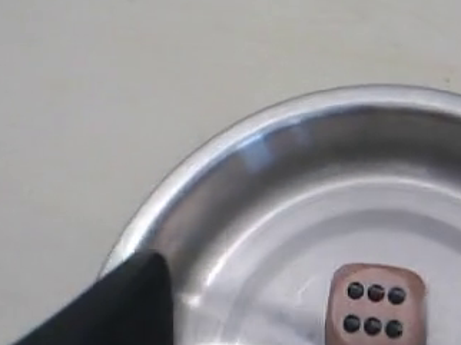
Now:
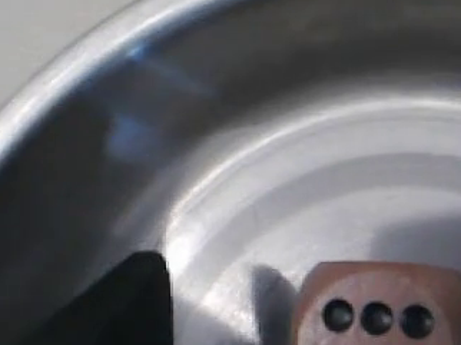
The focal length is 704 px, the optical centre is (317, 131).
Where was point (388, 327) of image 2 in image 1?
[381, 297]
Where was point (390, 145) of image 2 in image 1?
[382, 204]
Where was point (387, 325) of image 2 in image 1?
[381, 296]
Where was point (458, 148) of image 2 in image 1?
[422, 209]
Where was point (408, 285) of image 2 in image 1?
[392, 276]
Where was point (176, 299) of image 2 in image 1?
[247, 287]
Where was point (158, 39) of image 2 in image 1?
[266, 133]
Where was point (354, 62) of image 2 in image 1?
[367, 154]
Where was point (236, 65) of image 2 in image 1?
[302, 150]
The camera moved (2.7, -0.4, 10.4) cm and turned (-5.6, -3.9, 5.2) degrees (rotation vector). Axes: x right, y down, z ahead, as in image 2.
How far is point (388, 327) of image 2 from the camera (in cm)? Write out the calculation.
Same point in image 1: (381, 297)
Lens distortion: small
With the camera's turn undone = (381, 297) rotated by (5.6, 3.9, -5.2) degrees = (440, 218)
Disparity in y = 218 - 327 = -109 px
Pixels from centre = 218 - 131 = 87 px
Depth = (focal length * move down - pixels from centre * move ahead) / disparity = (704 * (-0.4) - 87 * 10.4) / (-109) = (-281.6 - 904.8) / (-109) = -1186.4 / (-109) = 10.9 cm
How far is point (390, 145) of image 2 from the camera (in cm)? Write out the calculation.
Same point in image 1: (382, 204)
Lens distortion: small
With the camera's turn undone = (382, 204) rotated by (5.6, 3.9, -5.2) degrees = (434, 127)
Disparity in x = 434 - 390 = 44 px
Pixels from centre = 434 - 317 = 117 px
Depth = (focal length * move right - pixels from centre * move ahead) / disparity = (704 * 2.7 - 117 * 10.4) / 44 = (1900.8 - 1216.8) / 44 = 684 / 44 = 15.5 cm
